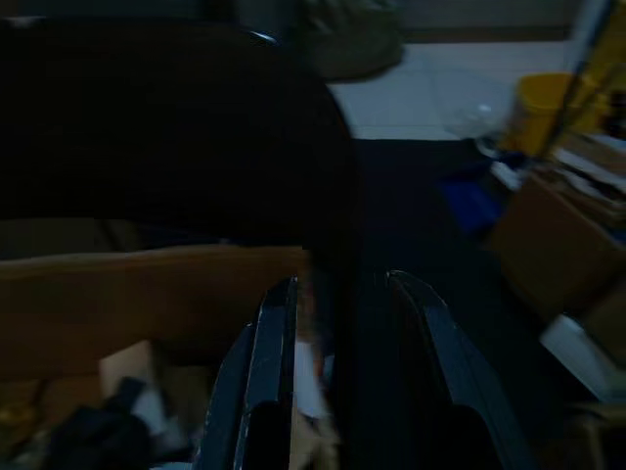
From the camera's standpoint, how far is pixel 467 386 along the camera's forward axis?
69 mm

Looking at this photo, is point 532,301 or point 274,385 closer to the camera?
point 274,385

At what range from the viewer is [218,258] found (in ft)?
1.068

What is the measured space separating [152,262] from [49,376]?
0.217m

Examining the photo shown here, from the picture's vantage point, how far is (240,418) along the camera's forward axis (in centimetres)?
6.6

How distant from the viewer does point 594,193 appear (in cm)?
72.6

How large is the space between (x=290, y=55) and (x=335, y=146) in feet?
0.238

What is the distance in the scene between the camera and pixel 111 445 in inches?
10.40

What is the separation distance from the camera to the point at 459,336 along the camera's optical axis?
81 millimetres

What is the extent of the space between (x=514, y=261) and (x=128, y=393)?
844 millimetres

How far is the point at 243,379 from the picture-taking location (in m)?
0.072

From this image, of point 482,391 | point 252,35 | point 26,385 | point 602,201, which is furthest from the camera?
point 602,201

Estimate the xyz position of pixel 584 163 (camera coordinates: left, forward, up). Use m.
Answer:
(-0.511, 0.751, 0.126)

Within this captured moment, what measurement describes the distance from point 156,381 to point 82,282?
0.373 feet

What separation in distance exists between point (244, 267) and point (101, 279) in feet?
0.377

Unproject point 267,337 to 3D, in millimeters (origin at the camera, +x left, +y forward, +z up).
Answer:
(9, 81, -22)

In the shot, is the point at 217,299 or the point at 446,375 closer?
the point at 446,375

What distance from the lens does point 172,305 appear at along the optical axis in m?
0.352

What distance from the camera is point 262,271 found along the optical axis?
33.7cm

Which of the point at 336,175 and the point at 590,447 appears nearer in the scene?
the point at 336,175

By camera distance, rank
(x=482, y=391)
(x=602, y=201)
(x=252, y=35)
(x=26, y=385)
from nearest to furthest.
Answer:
(x=482, y=391), (x=252, y=35), (x=26, y=385), (x=602, y=201)

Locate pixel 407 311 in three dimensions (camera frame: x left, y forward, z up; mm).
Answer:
(-21, 91, -19)
